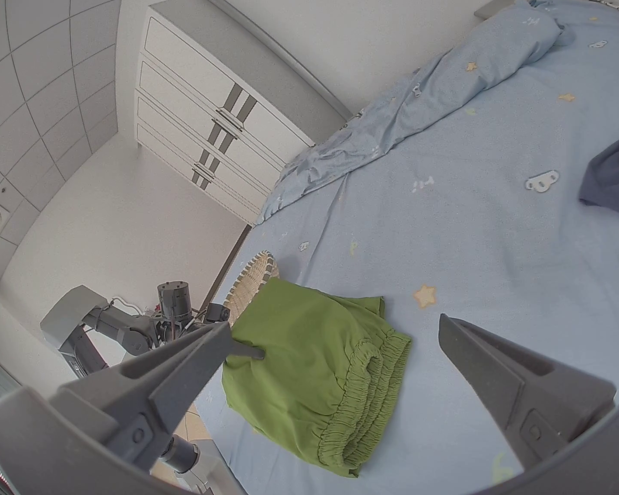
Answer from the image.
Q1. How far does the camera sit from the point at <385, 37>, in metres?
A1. 0.974 metres

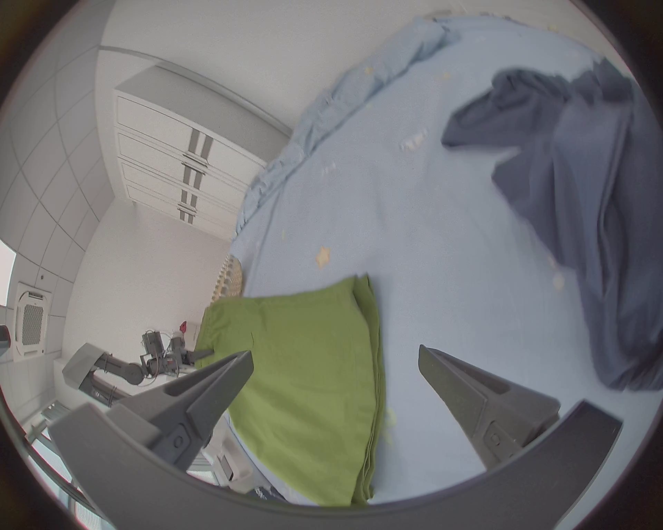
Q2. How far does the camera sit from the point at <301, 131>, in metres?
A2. 0.605 metres

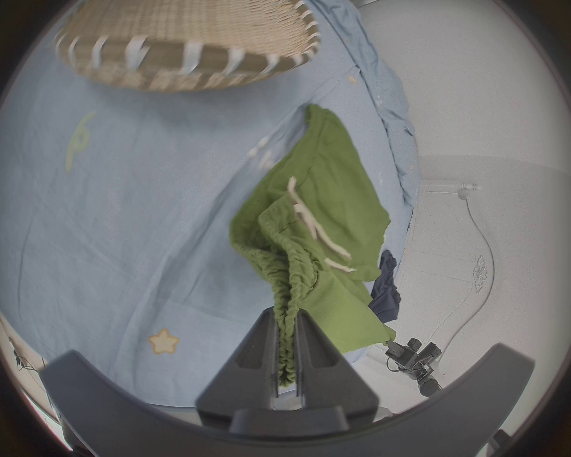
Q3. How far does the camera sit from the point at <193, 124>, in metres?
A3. 0.117 metres

